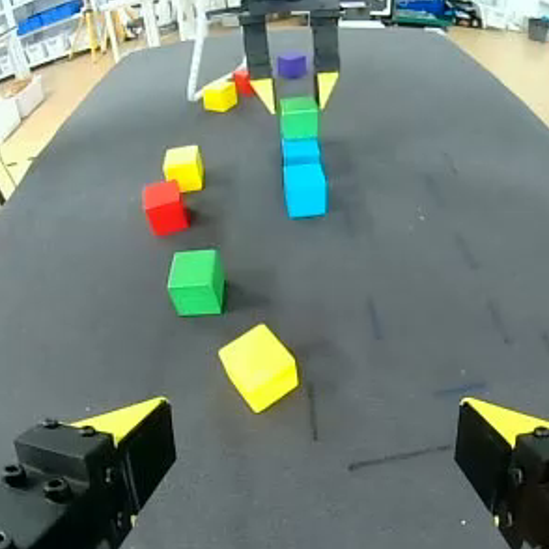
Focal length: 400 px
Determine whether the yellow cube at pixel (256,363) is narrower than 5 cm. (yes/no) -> Yes.
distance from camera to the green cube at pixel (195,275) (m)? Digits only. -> 0.232
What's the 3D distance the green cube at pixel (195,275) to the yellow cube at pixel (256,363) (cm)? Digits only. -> 7.4
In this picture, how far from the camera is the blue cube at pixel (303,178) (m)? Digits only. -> 0.300
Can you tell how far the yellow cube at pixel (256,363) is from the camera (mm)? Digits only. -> 193
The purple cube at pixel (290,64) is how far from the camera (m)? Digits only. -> 0.501
